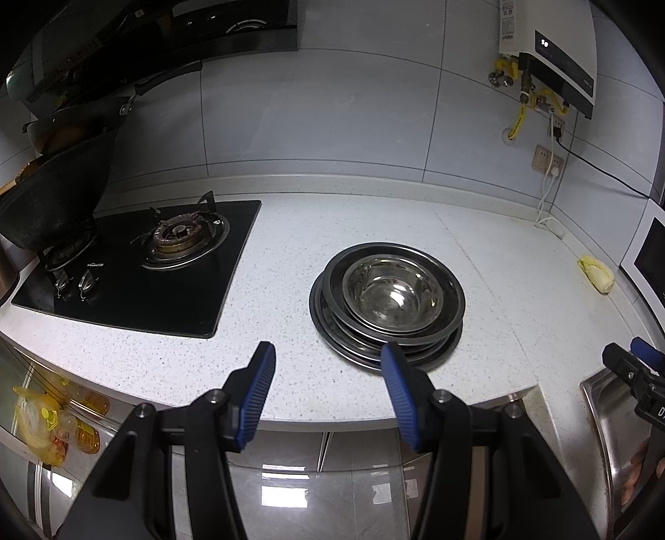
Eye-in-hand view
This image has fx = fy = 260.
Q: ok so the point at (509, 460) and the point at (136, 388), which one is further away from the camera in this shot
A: The point at (136, 388).
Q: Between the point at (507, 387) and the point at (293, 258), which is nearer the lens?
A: The point at (507, 387).
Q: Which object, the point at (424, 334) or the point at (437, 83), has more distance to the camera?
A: The point at (437, 83).
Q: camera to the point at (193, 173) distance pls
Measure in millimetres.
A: 578 mm.
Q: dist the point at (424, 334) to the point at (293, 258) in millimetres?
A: 245 mm.
